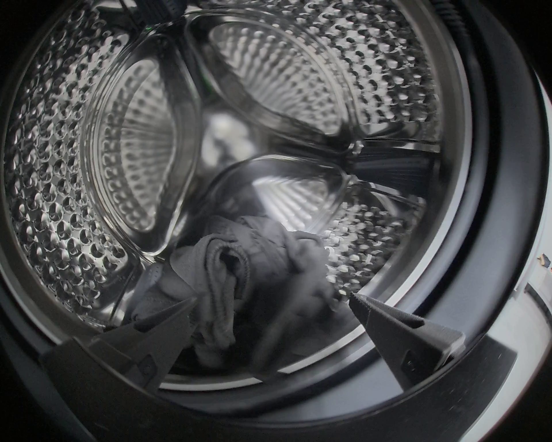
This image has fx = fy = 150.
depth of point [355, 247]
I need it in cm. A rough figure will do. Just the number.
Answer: 24
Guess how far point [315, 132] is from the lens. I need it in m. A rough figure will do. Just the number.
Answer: 0.23
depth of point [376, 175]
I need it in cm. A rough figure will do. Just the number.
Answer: 21
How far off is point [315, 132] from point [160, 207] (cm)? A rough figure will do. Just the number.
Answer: 29
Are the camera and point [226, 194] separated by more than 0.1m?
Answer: Yes.
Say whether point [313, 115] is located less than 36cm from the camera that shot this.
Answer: Yes.
